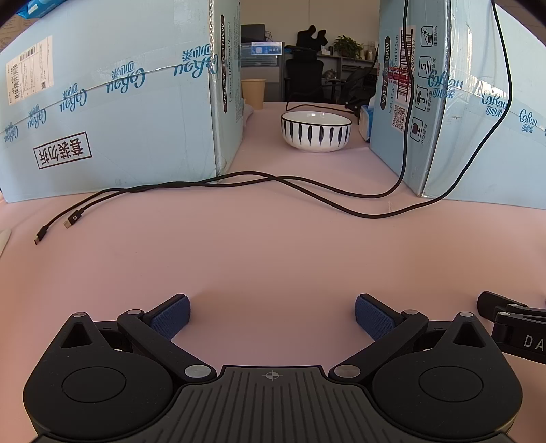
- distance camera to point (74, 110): 8 inches.
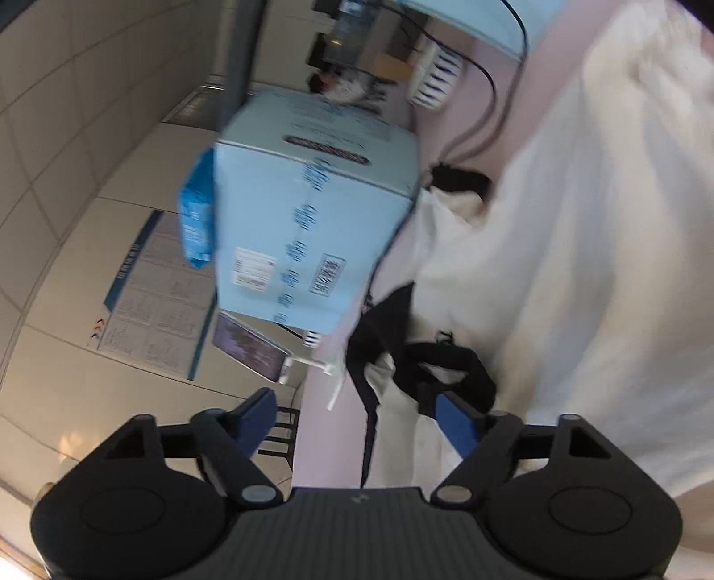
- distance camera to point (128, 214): 79 inches.
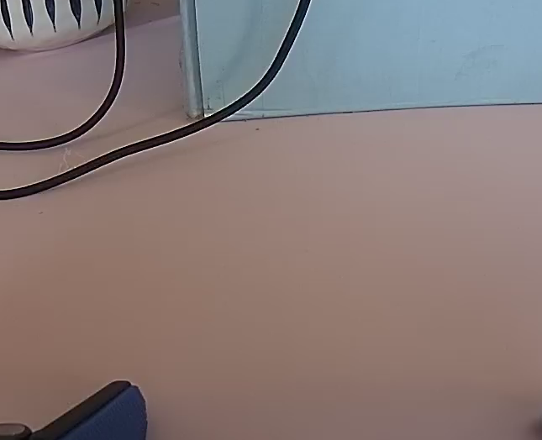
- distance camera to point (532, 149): 10 inches.
